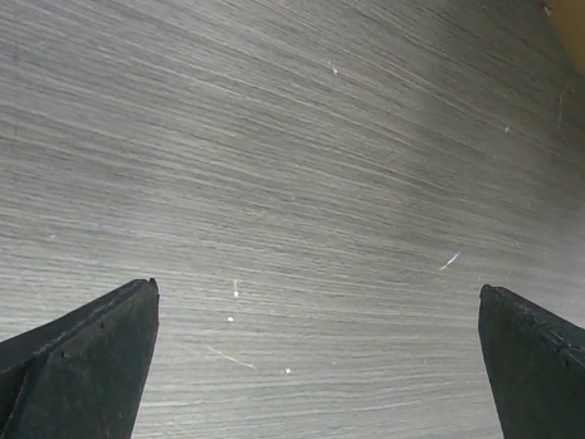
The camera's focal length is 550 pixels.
<question>How far would I have to move to get from the spot at pixel (217, 258) to the spot at pixel (301, 72) in a straight line? [inches]</question>
<answer>roughly 4.7 in</answer>
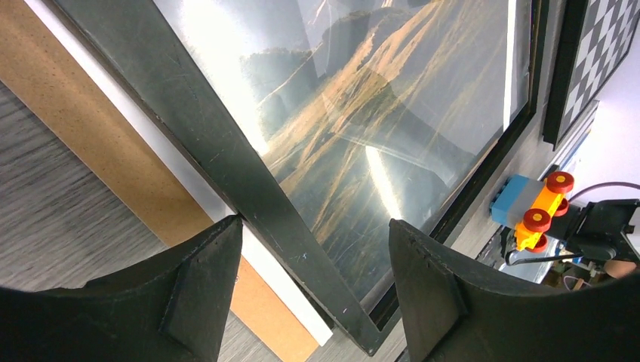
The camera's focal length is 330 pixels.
<question>How far would I have to move to get from the spot at pixel (595, 99) to the spot at pixel (573, 87) in a straight line? [inches]</question>
<answer>roughly 12.2 in</answer>
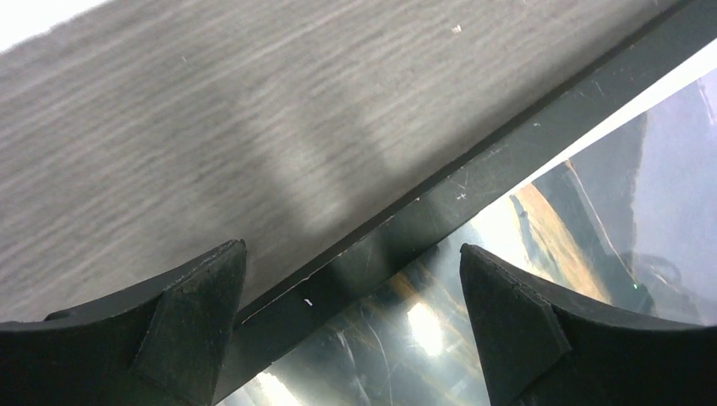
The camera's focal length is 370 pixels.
<question>How far would I have to move to get from the spot at pixel (60, 119) to the spot at pixel (430, 172) in a straight line? [inches]</question>
<answer>roughly 5.8 in</answer>
